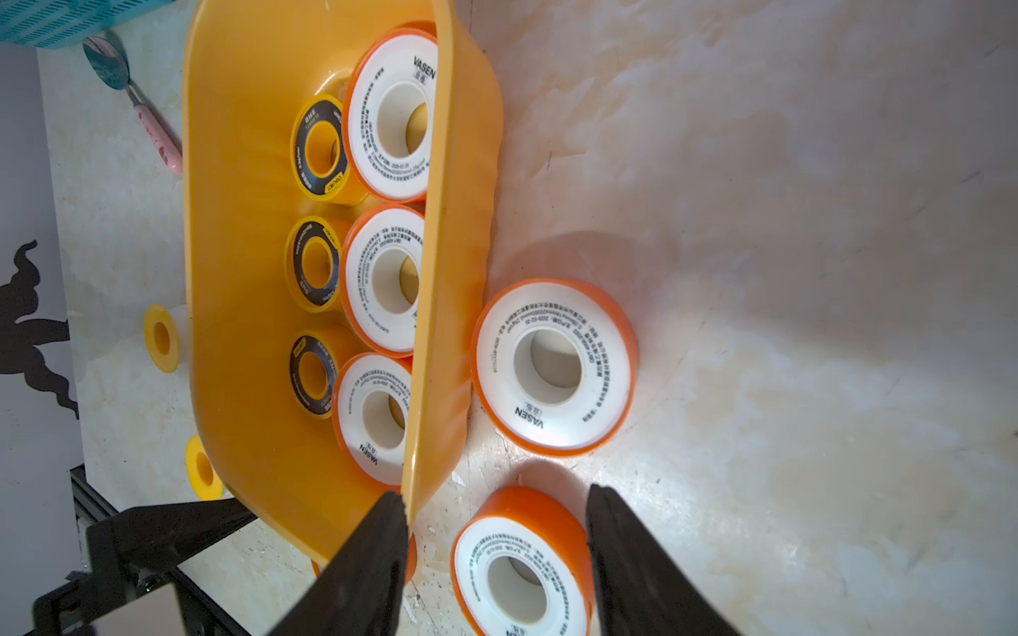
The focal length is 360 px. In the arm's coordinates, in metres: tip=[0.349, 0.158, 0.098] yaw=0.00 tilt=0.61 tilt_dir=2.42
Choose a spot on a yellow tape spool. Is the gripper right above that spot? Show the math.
Yellow tape spool: at (319, 160)
Going straight down, the gripper lands at: (569, 428)
Offset right in the image ≈ -0.159 m
Offset up in the image ≈ 0.125 m
Image right, in the arm's axes = (cos(yaw), sin(yaw)) = (cos(0.00), sin(0.00)) = (1.000, 0.000)
Image up, in the arm's axes = (-sin(yaw), cos(yaw)) = (0.000, 1.000)
Move = offset right · image right + offset up · image up = -0.159 · (1.000, 0.000) + 0.125 · (0.000, 1.000) = (-0.159, 0.125) m
Target = tip + move = (0.349, 0.158) + (-0.159, 0.125) = (0.190, 0.283) m
Distance to move = √((-0.159)² + 0.125²) = 0.202 m
Lined up (within 0.02 m)? 0.202 ≥ 0.02, so no
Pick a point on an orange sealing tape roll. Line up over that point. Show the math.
Orange sealing tape roll: at (383, 246)
Going straight down, the gripper lands at: (569, 428)
Offset right in the image ≈ -0.101 m
Offset up in the image ≈ 0.074 m
Image right, in the arm's axes = (cos(yaw), sin(yaw)) = (cos(0.00), sin(0.00)) = (1.000, 0.000)
Image up, in the arm's axes = (-sin(yaw), cos(yaw)) = (0.000, 1.000)
Move = offset right · image right + offset up · image up = -0.101 · (1.000, 0.000) + 0.074 · (0.000, 1.000) = (-0.101, 0.074) m
Target = tip + move = (0.349, 0.158) + (-0.101, 0.074) = (0.248, 0.232) m
Distance to move = √((-0.101)² + 0.074²) = 0.125 m
Lined up already (within 0.02 m)? 0.125 ≥ 0.02, so no
